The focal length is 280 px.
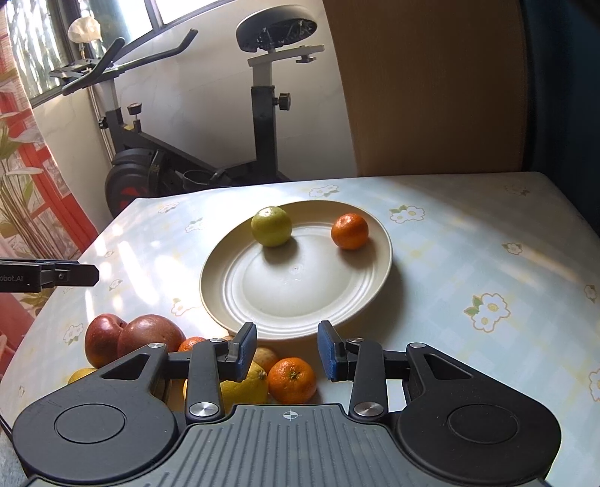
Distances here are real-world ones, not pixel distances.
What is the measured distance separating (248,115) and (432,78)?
85.0 cm

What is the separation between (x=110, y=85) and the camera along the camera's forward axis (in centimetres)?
69.1

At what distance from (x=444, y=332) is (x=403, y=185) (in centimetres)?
25.0

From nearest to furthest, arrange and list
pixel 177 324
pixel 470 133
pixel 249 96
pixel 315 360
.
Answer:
pixel 315 360
pixel 177 324
pixel 470 133
pixel 249 96

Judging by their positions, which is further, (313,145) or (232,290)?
(313,145)

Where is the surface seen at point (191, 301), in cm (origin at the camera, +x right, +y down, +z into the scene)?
(-11.2, 4.2, 30.8)

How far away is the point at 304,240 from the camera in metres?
0.329

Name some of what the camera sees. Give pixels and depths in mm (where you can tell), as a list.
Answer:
- green fruit (271, 227): 315 mm
- window (96, 45)
- plate (300, 285): 283 mm

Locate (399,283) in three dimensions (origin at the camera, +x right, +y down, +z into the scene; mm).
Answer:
(107, 19, 258)

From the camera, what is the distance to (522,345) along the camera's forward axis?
0.561 feet

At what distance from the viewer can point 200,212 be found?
1.519ft

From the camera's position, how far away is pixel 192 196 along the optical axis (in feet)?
1.742

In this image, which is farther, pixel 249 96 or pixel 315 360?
pixel 249 96

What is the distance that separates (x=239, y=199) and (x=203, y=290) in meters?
0.230

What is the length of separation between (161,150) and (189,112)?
0.306 m

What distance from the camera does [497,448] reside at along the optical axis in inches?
1.45

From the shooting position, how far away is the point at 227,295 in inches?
11.48

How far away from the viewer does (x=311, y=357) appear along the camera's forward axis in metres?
0.226
